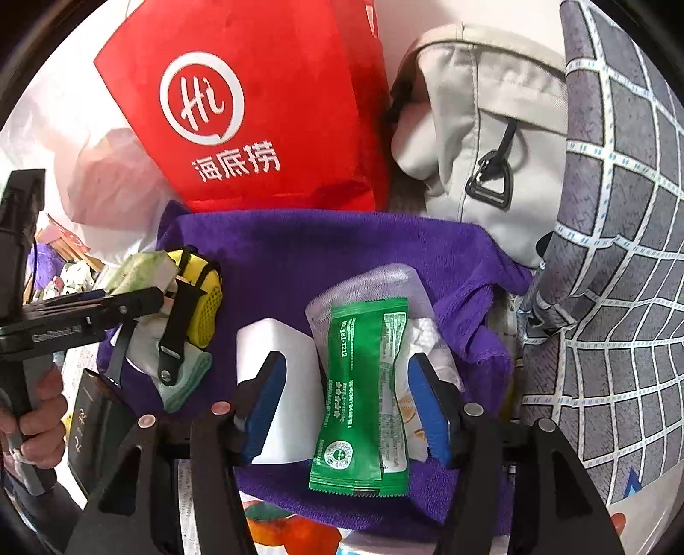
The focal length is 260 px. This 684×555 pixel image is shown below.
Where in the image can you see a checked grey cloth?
[620,256]

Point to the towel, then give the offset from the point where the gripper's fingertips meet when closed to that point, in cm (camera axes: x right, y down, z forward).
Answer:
(325, 248), offset (-1.9, -7.2, 9.0)

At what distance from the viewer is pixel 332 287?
0.679 ft

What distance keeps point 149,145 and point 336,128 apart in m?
0.198

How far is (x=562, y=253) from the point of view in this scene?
0.325 ft

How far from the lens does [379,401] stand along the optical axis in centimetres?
12.8

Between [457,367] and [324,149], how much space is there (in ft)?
0.554

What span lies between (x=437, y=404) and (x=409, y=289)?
0.381ft

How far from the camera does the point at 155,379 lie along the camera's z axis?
0.597ft

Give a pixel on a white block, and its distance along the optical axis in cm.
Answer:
[298, 391], 13.0 cm

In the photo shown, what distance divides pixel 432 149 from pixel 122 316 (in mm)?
247

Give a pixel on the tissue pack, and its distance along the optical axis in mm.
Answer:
(141, 269), 161 mm

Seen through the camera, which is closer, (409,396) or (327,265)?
(409,396)

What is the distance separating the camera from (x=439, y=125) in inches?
5.75

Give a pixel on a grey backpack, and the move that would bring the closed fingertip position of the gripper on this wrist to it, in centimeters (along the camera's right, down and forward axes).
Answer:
(483, 141), offset (8.9, -13.5, 0.8)

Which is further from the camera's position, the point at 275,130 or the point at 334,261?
the point at 334,261

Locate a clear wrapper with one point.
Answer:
(368, 282)

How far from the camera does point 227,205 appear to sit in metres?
0.238

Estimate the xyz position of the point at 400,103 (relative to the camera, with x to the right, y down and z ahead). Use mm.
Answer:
(45, -160, 181)

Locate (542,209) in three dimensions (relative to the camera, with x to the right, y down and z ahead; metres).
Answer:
(0.130, -0.054, 0.135)

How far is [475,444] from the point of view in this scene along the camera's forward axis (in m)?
0.058

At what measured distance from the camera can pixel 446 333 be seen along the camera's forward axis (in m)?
0.157

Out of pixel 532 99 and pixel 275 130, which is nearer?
pixel 532 99
